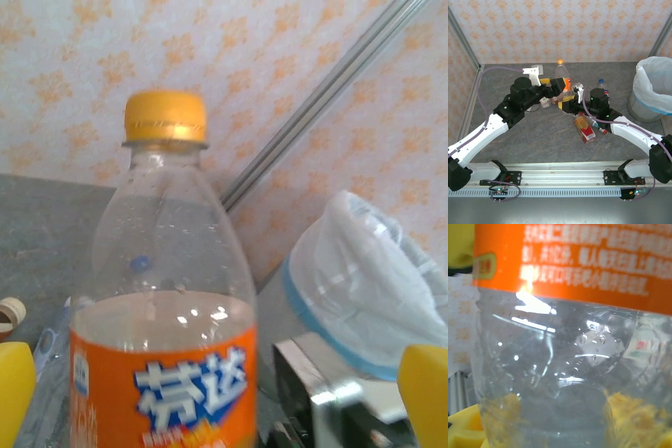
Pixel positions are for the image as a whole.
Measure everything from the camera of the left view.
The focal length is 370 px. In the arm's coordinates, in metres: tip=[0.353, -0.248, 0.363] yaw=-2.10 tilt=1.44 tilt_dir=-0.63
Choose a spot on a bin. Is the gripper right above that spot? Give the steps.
Bin: at (365, 291)
Going straight down, the gripper lands at: (145, 414)
Error right in the picture: about 0.290 m
Error up in the picture: about 0.260 m
Picture right, in the arm's axes = (cos(yaw), sin(yaw)) = (cos(-2.10), sin(-2.10)) = (-0.505, -0.863)
Picture up, in the arm's axes = (-sin(yaw), cos(yaw)) = (0.863, -0.505)
Move = error right * picture right + error up * picture up = 0.290 * (-0.505, -0.863) + 0.260 * (0.863, -0.505) = (0.078, -0.382) m
Goal = tip + move = (0.353, -0.248) + (0.078, -0.382) = (0.431, -0.630) m
Length of the move = sqrt(0.078^2 + (-0.382)^2) = 0.390 m
Lined up (within 0.02 m)? 0.390 >= 0.02, so no
